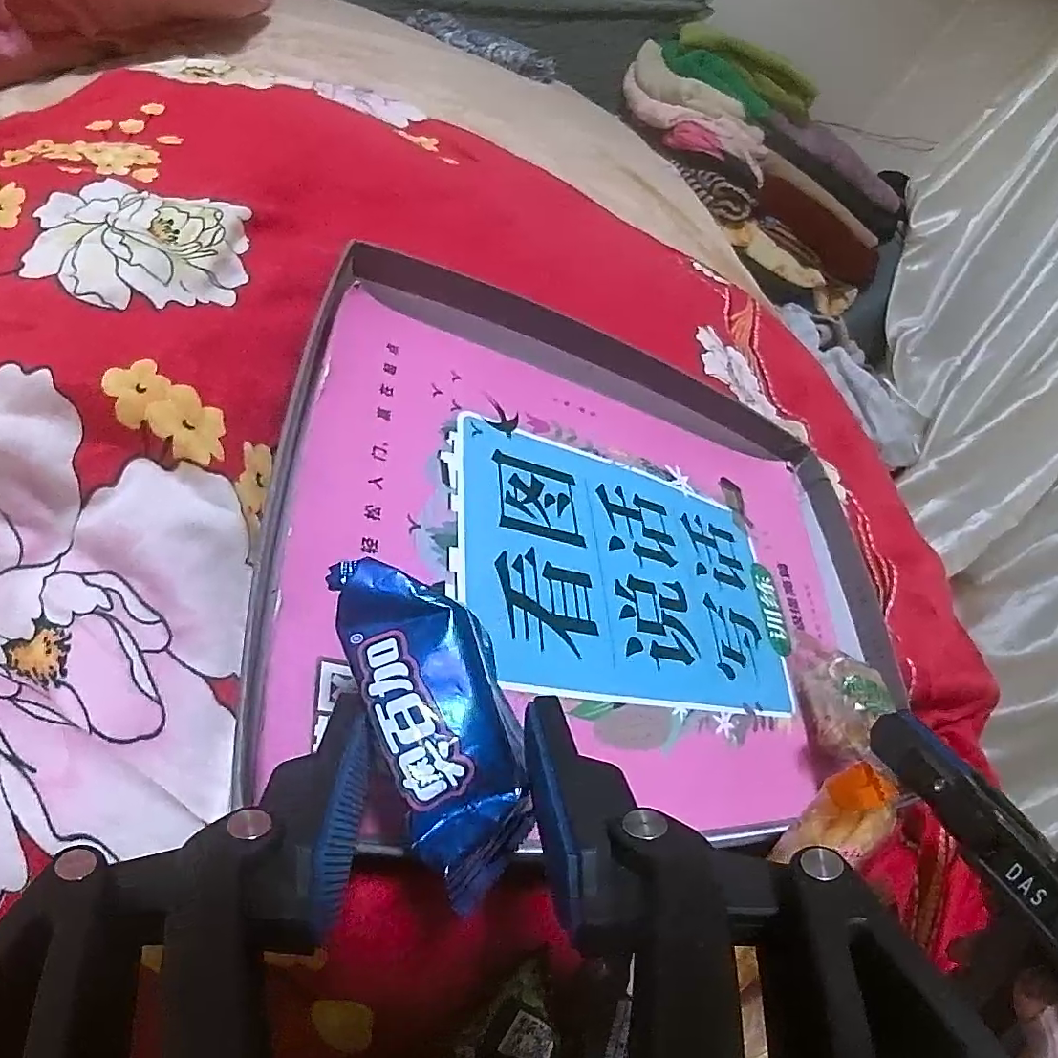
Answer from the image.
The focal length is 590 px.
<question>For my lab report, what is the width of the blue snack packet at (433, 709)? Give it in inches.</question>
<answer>1.1 inches wide.</answer>
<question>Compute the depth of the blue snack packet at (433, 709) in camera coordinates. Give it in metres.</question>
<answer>0.111 metres or so.</answer>
